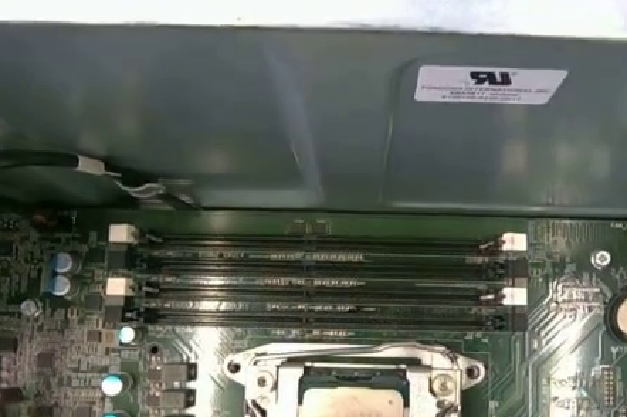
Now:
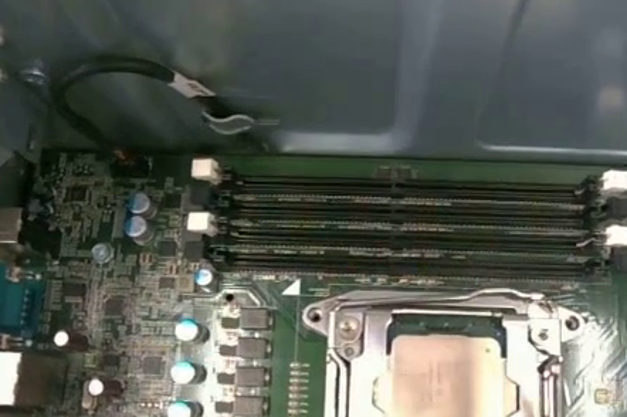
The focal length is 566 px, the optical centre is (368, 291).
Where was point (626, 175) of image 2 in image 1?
[522, 236]
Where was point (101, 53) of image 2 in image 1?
[1, 149]
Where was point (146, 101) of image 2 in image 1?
[57, 178]
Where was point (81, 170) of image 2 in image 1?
[7, 226]
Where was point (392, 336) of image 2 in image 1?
[303, 388]
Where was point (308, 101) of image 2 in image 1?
[215, 173]
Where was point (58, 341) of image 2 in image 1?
out of view
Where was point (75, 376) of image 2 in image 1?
out of view
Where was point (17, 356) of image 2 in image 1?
out of view
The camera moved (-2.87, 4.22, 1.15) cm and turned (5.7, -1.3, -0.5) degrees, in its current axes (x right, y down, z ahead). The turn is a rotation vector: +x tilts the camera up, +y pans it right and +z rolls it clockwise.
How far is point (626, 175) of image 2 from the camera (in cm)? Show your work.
Same point in image 1: (522, 236)
Lens distortion: small
Without the rotation = (522, 236) rotated by (-5.7, 1.3, 0.5) degrees = (535, 294)
Parallax in y = 294 - 175 = 119 px
Pixels from centre = 294 - 291 = 3 px
Depth = (focal length * move down - pixels from centre * move ahead) / parallax = (566 * 4.22 - 3 * 1.15) / 119 = (2388.52 - 3.45) / 119 = 2385.07 / 119 = 20.0 cm
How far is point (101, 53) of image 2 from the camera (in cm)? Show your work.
Same point in image 1: (1, 149)
Lens distortion: small
Without the rotation = (1, 149) rotated by (-5.7, 1.3, 0.5) degrees = (27, 206)
Parallax in y = 206 - 53 = 153 px
Pixels from centre = 206 - 291 = -85 px
Depth = (focal length * move down - pixels from centre * move ahead) / parallax = (566 * 4.22 - (-85) * 1.15) / 153 = (2388.52 - (-97.75)) / 153 = 2486.27 / 153 = 16.3 cm
